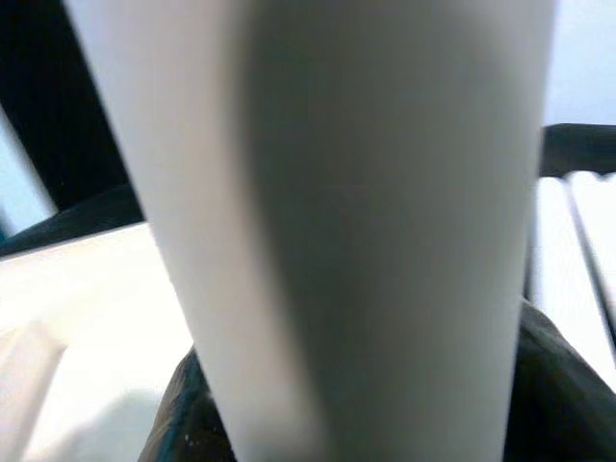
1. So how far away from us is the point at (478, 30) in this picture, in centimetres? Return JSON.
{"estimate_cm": 4.1}
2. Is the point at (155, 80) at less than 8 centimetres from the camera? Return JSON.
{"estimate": true}
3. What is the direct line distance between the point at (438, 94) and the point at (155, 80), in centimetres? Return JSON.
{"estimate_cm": 3.1}
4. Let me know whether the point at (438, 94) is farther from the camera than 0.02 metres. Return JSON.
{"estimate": true}
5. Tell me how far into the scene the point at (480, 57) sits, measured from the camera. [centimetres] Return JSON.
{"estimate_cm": 4.3}
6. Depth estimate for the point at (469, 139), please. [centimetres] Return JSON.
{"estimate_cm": 4.5}
